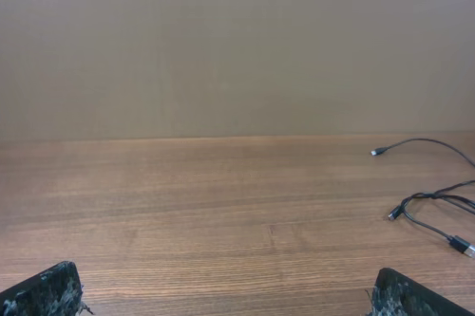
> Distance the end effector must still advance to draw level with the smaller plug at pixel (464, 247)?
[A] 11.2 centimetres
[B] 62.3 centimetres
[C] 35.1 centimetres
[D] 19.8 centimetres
D
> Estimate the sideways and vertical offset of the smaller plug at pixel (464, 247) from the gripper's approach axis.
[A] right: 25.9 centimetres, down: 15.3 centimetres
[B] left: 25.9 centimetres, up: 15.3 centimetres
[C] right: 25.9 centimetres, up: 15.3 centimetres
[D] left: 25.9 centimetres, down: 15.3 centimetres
A
